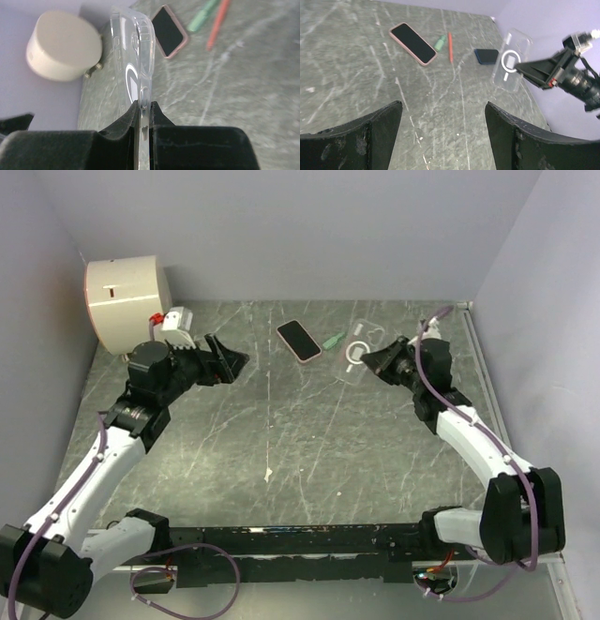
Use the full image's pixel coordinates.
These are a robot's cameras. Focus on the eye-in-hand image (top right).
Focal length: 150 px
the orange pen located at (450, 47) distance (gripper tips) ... 44.2 centimetres
